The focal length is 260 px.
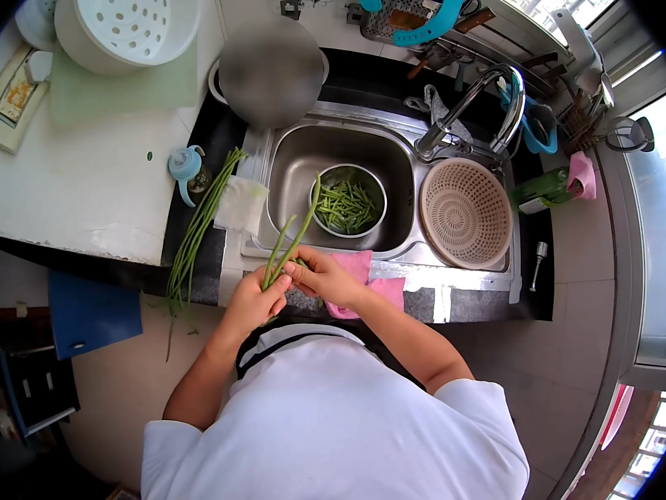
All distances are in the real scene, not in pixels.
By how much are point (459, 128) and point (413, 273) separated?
1.484ft

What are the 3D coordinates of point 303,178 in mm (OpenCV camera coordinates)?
(-87, -215, 746)

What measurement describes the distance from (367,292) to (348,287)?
0.030 metres

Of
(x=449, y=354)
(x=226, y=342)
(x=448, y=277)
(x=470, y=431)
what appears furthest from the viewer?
(x=448, y=277)

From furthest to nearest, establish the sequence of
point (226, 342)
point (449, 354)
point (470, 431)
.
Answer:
point (449, 354) > point (226, 342) > point (470, 431)

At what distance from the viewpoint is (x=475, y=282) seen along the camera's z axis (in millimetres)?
581

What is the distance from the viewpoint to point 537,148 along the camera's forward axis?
426 millimetres

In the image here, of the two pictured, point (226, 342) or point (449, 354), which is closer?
point (226, 342)

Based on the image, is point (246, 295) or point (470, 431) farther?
point (246, 295)

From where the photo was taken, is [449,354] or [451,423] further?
[449,354]

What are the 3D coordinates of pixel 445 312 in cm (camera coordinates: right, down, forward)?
(27.2, 14.9, 56.2)

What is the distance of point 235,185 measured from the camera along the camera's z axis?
518mm

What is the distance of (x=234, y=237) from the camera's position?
1.677 ft

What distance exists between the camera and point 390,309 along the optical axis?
35.9 cm

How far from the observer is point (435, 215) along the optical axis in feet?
2.280

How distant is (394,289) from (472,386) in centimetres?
29.8

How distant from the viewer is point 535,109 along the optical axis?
1.338ft

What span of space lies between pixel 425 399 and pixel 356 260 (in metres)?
0.348

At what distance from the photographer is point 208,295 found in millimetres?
495

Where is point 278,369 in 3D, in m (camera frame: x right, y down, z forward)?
(-0.065, 0.145, 0.282)

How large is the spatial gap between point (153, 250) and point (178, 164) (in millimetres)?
171

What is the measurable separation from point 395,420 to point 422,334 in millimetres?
166

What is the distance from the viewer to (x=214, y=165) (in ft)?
1.753
